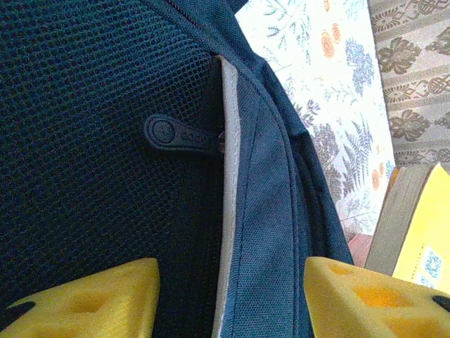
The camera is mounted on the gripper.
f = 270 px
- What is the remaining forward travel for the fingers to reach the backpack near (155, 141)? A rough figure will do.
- Approx. 8 millimetres.
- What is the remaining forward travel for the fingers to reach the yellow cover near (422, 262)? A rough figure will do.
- Approx. 56 millimetres.
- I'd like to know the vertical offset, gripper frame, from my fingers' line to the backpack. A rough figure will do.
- 44 millimetres up.
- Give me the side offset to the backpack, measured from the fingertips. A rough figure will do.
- 23 millimetres left.
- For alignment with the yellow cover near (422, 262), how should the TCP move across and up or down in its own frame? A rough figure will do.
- 118 millimetres right, 52 millimetres down.
